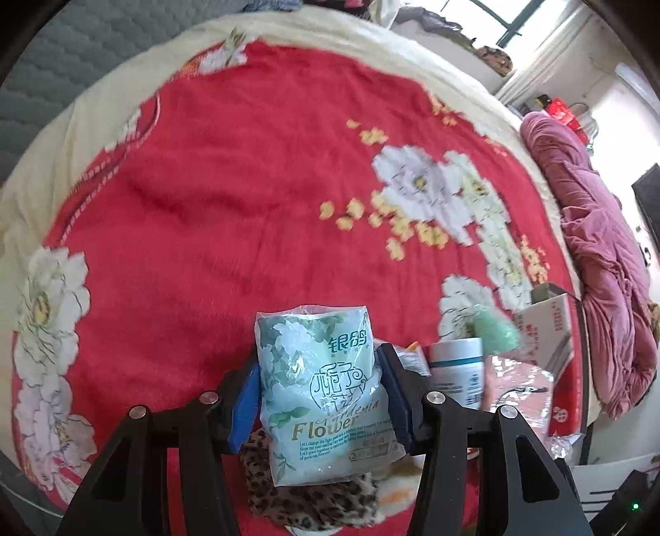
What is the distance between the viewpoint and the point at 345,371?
9.5cm

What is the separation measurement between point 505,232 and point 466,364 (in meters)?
0.295

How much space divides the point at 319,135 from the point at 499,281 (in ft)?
0.959

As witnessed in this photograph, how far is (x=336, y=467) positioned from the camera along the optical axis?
7.3 centimetres

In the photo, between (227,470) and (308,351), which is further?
(227,470)

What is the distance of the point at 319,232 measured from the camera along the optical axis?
0.699ft

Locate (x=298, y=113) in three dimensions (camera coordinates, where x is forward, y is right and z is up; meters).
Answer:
(0.275, -0.035, 0.218)

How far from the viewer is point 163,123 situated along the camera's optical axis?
0.690ft

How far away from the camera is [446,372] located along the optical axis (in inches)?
7.14

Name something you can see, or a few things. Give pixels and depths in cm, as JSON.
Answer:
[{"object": "green tissue packet", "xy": [322, 396], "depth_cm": 8.7}]

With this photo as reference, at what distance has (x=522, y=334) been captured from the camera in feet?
0.833

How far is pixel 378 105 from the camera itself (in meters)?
0.348

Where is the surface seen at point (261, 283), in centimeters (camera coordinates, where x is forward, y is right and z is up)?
(17.8, -4.6, -0.1)

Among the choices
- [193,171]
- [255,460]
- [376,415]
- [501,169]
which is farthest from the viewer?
[501,169]

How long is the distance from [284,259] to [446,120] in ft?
1.576

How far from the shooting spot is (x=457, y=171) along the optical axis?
0.348 meters

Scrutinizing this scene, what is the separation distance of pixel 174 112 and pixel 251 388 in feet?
1.063

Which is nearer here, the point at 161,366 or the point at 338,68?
the point at 161,366
